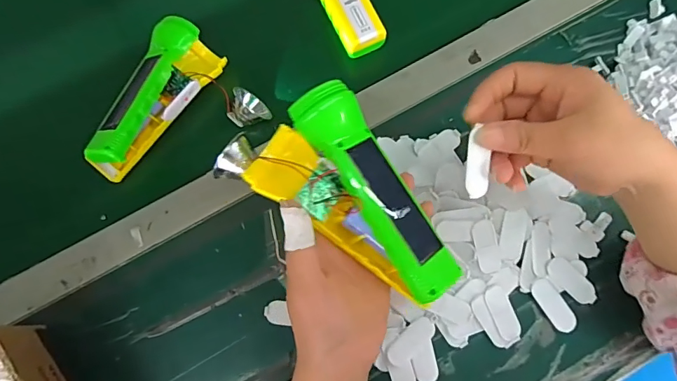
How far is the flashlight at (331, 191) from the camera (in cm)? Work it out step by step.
Opposite edges: (238, 135), (459, 279)
Real size ≈ 18.4 cm
Apparent size = √((459 − 238)² + (279 − 135)²) = 264 px
Focal length ≈ 440 px
Distance from the camera = focal length × real size ÷ apparent size = 440 × 18.4 ÷ 264 = 30.7 cm
